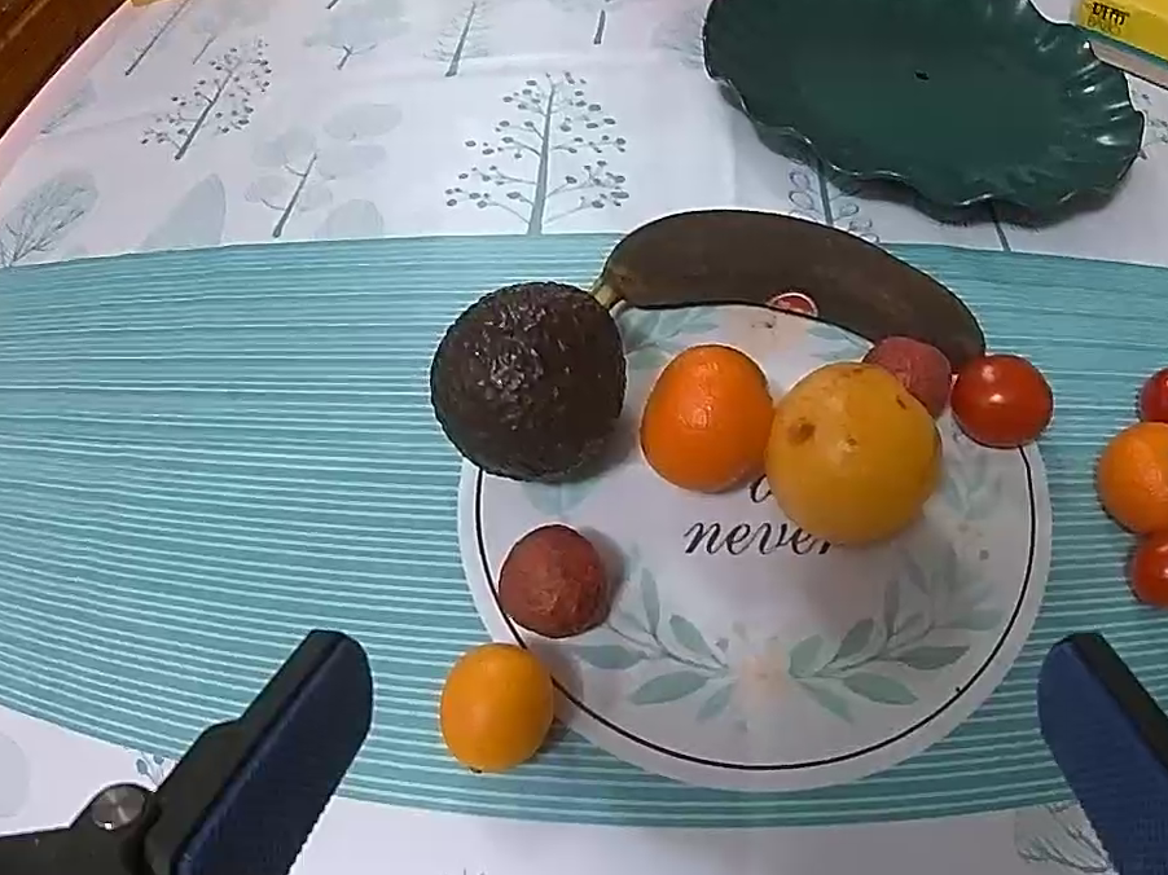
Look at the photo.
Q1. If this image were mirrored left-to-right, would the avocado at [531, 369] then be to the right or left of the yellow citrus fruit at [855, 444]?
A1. right

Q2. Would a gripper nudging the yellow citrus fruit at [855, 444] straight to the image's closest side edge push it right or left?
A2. right

